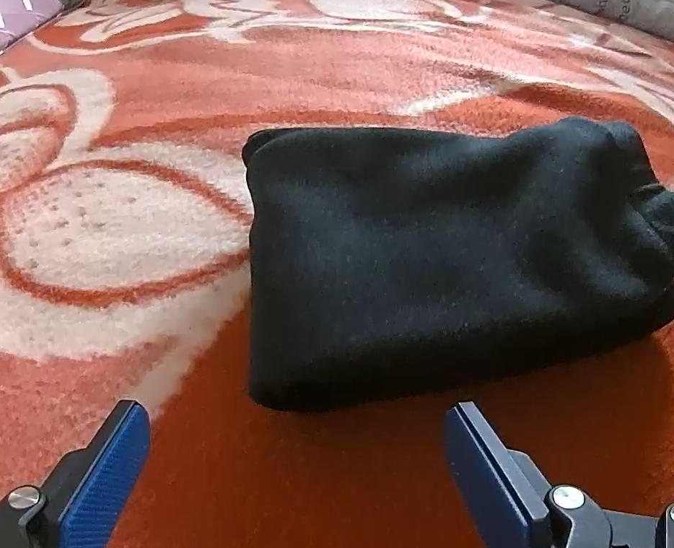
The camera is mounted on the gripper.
Query: Camera-wise, the black pants seen at (449, 255) or the spot at pixel (462, 72), which is closer?
Result: the black pants seen at (449, 255)
Query: closer to camera: the spot at pixel (540, 97) or the spot at pixel (557, 239)?
Result: the spot at pixel (557, 239)
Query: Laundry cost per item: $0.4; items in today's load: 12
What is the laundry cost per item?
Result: $0.4
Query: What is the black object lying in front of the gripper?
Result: It is a folded piece of black fabric, probably a garment.
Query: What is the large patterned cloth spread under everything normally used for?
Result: Keeping warm in bed
Query: what is the distance from camera to the spot at pixel (18, 88) minus the distance to the orange flowered blanket seen at (2, 393)
Result: 303 mm
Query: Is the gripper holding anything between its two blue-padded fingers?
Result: No, there is nothing held between the fingers.
